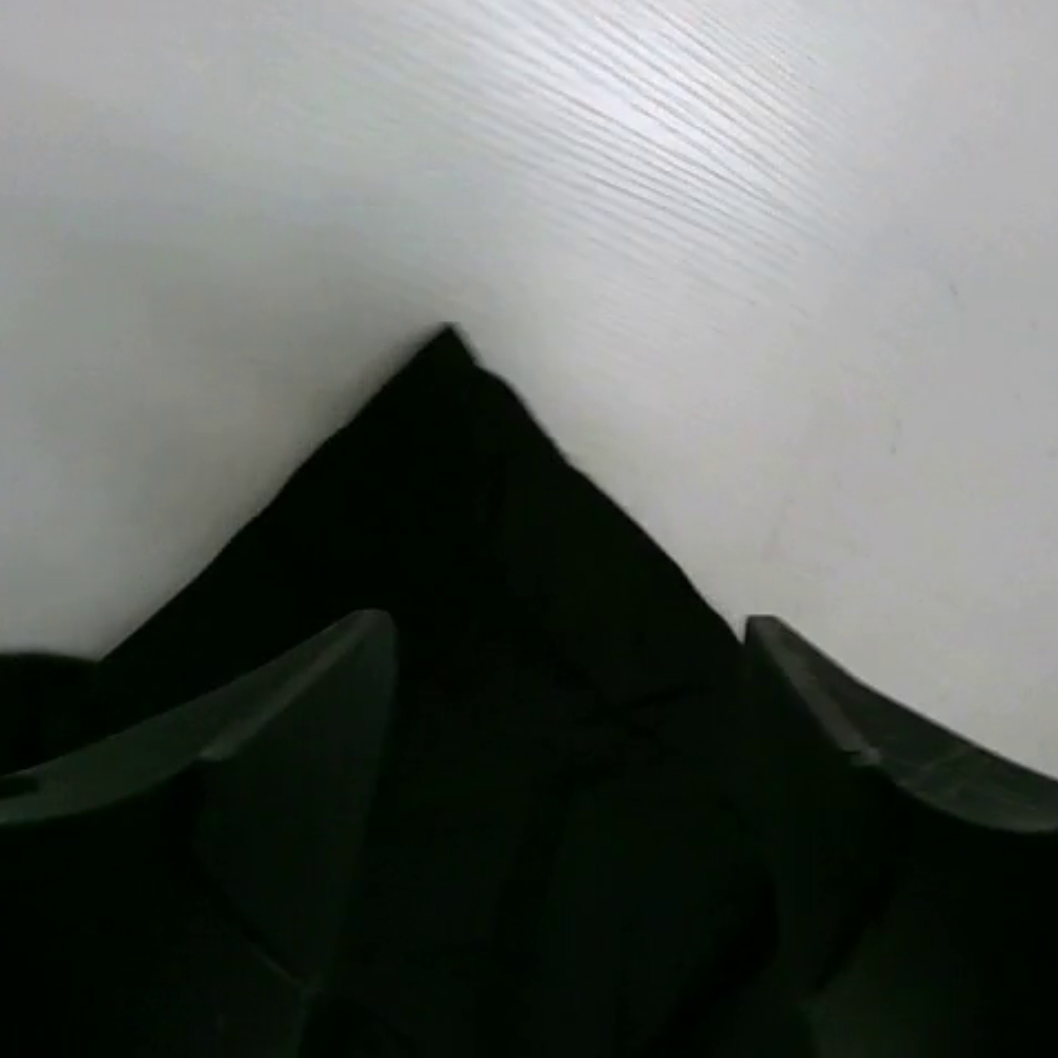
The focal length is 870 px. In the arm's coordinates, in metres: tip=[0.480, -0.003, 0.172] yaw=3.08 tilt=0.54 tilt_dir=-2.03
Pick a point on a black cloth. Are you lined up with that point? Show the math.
Black cloth: at (564, 901)
Spot straight below the gripper: (478, 414)
Gap right in the image ~ 0.023 m
Gap up in the image ~ -0.205 m
Image right, in the arm's axes = (cos(yaw), sin(yaw)) = (cos(3.08), sin(3.08)) = (-0.998, 0.062)
Image up, in the arm's axes = (-sin(yaw), cos(yaw)) = (-0.062, -0.998)
Move = gap right * image right + gap up * image up = 0.023 * (-0.998, 0.062) + (-0.205) * (-0.062, -0.998) = (-0.010, 0.206) m
Target = tip + move = (0.480, -0.003) + (-0.010, 0.206) = (0.470, 0.203) m
Length of the move = sqrt((-0.010)**2 + 0.206**2) = 0.206 m
Lined up (within 0.02 m)? 0.206 >= 0.02, so no
